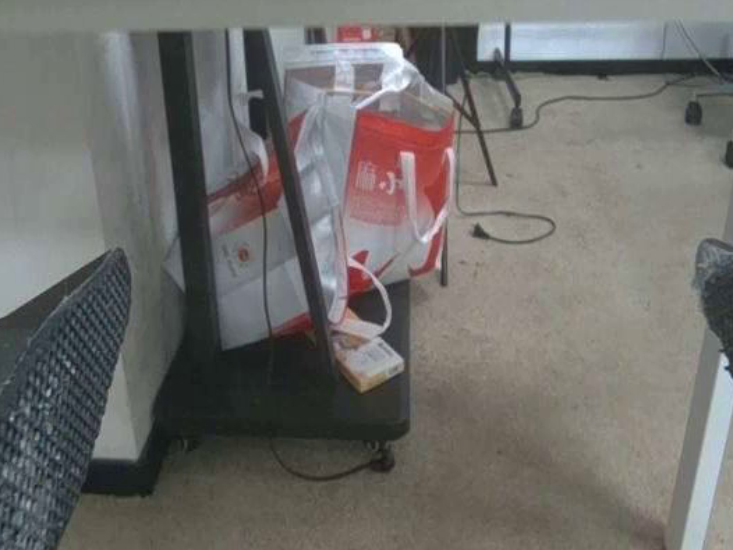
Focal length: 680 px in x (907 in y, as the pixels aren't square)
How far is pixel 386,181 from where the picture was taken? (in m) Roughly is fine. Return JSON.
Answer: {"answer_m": 1.18}
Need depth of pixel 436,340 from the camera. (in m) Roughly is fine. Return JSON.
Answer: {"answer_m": 1.36}
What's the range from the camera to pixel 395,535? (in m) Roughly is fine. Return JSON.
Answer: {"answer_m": 1.00}
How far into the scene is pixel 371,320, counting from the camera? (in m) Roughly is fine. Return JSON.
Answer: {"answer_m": 1.20}
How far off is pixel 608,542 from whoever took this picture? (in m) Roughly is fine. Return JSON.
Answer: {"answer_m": 1.00}
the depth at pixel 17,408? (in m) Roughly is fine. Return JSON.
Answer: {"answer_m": 0.08}
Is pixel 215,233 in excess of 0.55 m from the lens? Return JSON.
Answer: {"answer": true}
